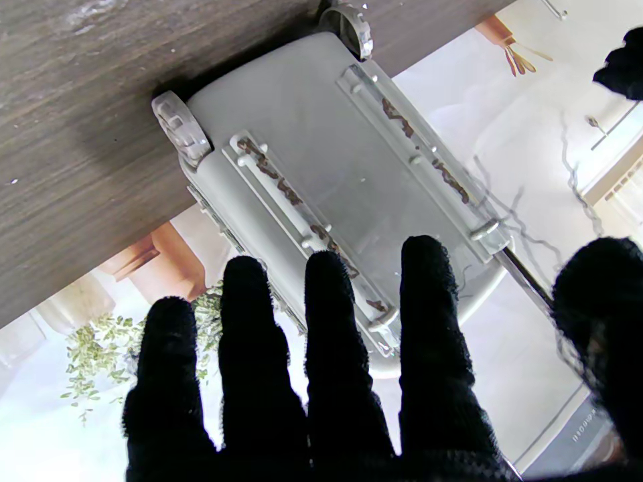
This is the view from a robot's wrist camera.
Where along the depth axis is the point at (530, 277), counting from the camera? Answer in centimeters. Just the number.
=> 28.8
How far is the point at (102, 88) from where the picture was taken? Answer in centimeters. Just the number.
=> 24.0
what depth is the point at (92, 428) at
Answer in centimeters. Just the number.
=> 42.5
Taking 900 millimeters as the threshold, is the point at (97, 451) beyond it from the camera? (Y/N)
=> N
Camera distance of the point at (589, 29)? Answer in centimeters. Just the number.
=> 67.5
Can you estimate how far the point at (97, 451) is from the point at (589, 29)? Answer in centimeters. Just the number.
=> 101.8
